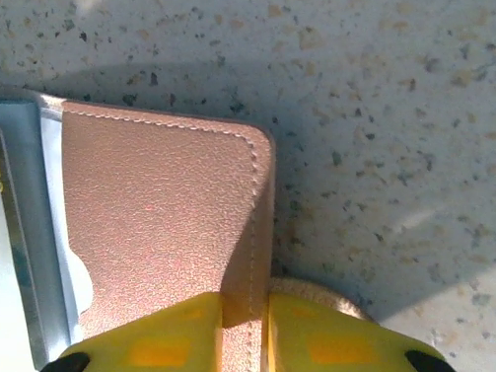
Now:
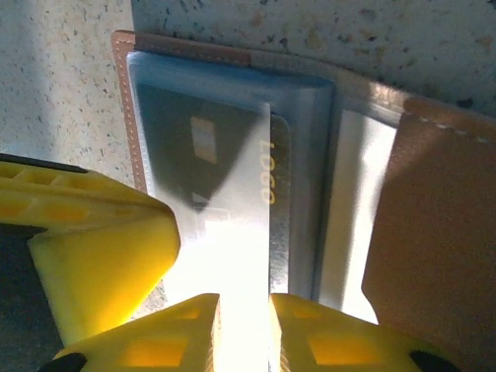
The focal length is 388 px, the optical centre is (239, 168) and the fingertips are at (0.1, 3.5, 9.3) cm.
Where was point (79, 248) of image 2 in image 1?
out of view
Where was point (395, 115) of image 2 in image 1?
[59, 114]
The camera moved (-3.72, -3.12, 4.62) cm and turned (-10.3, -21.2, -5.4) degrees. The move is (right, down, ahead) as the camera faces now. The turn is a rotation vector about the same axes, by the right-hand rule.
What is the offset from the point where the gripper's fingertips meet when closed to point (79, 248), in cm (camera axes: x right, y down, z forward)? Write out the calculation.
Match in image 1: out of view, so can't triangulate
Depth ≈ 8.4 cm
Right of the camera = (x − centre x) × depth / focal length = (79 − 239) × 8.4 / 388 = -3.5 cm
Down from the camera = (y − centre y) × depth / focal length = (248 − 168) × 8.4 / 388 = 1.7 cm
Offset = (right, down, depth) − fingertips = (-3.5, 1.7, 8.4) − (0.1, 3.5, 9.3) = (-3.6, -1.8, -0.9) cm
Would the fingertips close on that exact spot? no
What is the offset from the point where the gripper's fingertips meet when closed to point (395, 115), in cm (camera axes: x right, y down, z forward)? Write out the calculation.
Match in image 1: (59, 114)
Lens distortion: small
With the camera's turn undone = (59, 114) rotated by (10.3, 21.2, 5.4) degrees = (219, 39)
Parallax in x = 219 − 395 = -176 px
Pixels from centre = 219 − 239 = -20 px
Depth = (focal length × move right − pixels from centre × move ahead) / parallax = (388 × (-3.72) − (-20) × 4.62) / (-176) = (-1443.36 − (-92.4)) / (-176) = -1350.96 / (-176) = 7.7 cm
Right of the camera = (x − centre x) × depth / focal length = (395 − 239) × 7.7 / 388 = 3.1 cm
Down from the camera = (y − centre y) × depth / focal length = (115 − 168) × 7.7 / 388 = -1.1 cm
Offset = (right, down, depth) − fingertips = (3.1, -1.1, 7.7) − (0.1, 3.5, 9.3) = (3.0, -4.6, -1.6) cm
Would the fingertips close on that exact spot? no
